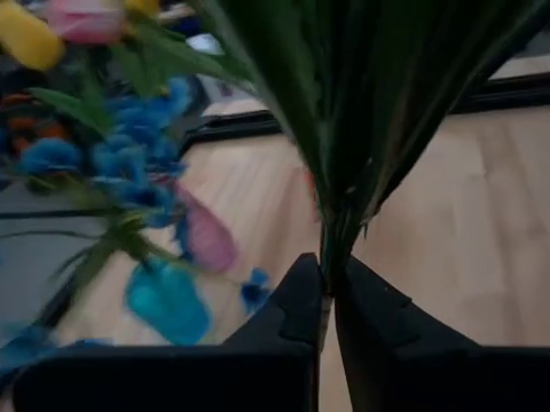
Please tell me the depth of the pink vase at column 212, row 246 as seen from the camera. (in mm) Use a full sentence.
Relative to the camera, the pink vase at column 212, row 246 sits at a depth of 458 mm.
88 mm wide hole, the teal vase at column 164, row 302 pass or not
yes
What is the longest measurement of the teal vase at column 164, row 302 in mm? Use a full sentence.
A ruler laid along the teal vase at column 164, row 302 would read about 104 mm.
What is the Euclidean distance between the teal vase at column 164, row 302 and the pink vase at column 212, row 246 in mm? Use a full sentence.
From the teal vase at column 164, row 302 to the pink vase at column 212, row 246 it is 109 mm.
